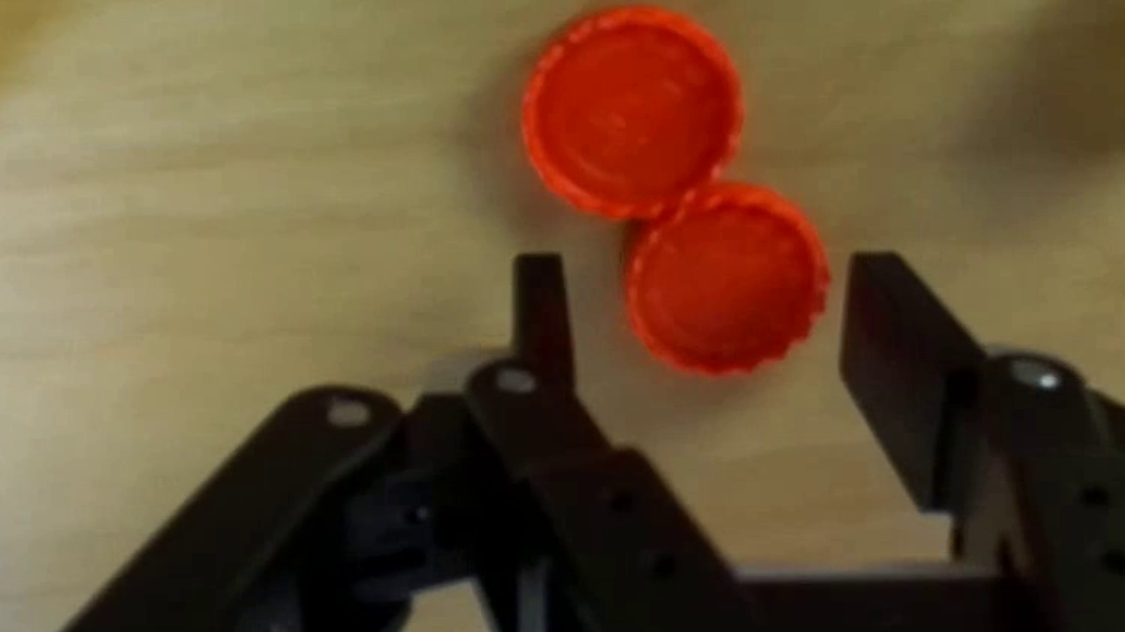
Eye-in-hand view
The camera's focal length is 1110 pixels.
Q: the orange-red token at x=629, y=116, width
A: 1.2 inches.
Q: Please report the distance between the lens and the orange-red token at x=629, y=116.
A: 6.2 inches.
